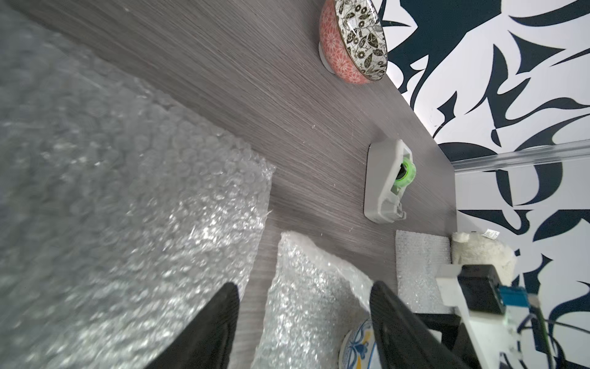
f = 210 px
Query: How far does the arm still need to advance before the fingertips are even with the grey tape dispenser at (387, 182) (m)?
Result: 0.200
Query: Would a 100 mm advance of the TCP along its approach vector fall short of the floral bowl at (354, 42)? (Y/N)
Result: Y
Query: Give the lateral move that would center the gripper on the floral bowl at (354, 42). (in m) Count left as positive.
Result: -0.081
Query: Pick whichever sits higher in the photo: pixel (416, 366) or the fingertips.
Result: the fingertips
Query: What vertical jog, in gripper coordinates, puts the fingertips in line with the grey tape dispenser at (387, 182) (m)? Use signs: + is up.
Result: -0.050
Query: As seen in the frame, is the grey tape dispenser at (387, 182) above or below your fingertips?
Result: above
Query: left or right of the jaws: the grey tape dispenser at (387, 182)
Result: right
